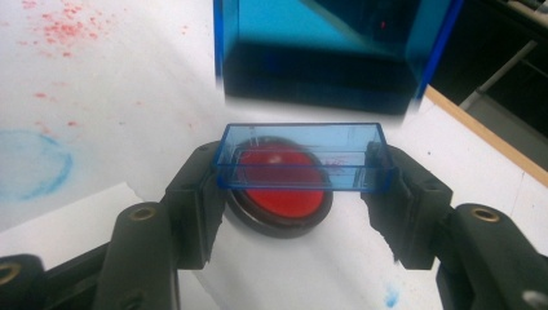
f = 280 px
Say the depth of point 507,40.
47.3 in.
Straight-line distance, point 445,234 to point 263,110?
6.9 in.
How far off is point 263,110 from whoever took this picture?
8.9 in.
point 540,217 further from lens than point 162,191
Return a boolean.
True
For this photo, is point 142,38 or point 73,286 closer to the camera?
Point 73,286.
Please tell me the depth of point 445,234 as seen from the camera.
2.7 in.
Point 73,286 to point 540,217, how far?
14.0 in.
